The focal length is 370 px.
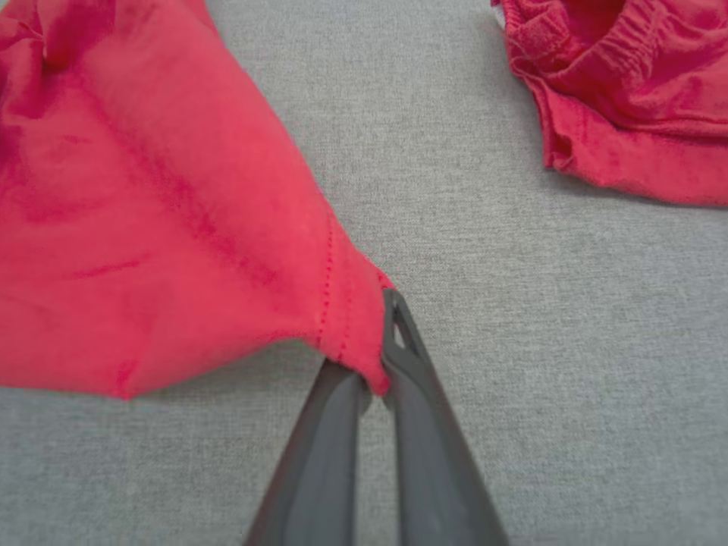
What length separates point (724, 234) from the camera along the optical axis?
0.536 ft

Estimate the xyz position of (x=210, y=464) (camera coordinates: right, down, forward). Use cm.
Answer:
(-5.4, 6.7, 12.9)

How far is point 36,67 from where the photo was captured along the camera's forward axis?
191 mm

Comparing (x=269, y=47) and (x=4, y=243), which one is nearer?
(x=4, y=243)

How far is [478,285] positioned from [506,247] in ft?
0.073

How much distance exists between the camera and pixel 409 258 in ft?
0.513

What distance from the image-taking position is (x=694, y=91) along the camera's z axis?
0.513 feet

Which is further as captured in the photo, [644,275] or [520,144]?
[520,144]

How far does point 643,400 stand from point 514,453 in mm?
53

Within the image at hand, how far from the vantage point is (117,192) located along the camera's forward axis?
0.167 m

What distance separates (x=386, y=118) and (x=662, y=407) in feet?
0.558

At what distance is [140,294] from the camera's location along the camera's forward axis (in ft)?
0.485

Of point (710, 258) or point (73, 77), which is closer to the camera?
point (710, 258)

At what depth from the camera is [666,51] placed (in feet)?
0.489

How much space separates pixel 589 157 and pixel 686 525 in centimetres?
14.0

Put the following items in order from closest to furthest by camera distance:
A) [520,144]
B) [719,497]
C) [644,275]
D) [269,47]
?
[719,497] < [644,275] < [520,144] < [269,47]

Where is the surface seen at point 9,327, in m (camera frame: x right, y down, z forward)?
(-0.141, 0.022, 0.142)

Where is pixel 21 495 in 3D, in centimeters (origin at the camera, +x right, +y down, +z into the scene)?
(-12.2, 7.9, 12.6)

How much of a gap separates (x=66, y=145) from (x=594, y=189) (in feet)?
0.823

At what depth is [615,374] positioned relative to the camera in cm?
13.8

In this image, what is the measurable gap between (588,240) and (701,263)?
0.049m

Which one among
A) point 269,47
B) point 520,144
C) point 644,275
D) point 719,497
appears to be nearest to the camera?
point 719,497

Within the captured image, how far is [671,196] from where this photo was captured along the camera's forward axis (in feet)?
0.534
